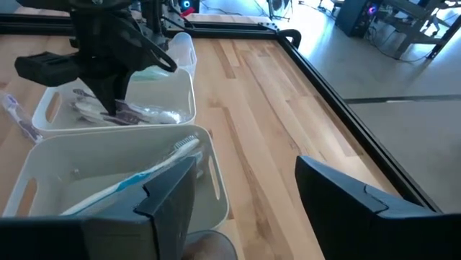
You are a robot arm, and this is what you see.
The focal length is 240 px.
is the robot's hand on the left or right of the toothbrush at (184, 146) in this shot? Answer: right
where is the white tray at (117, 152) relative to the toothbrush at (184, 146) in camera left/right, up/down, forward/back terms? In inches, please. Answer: left 3 inches, then down 0 inches, then forward 1 inch
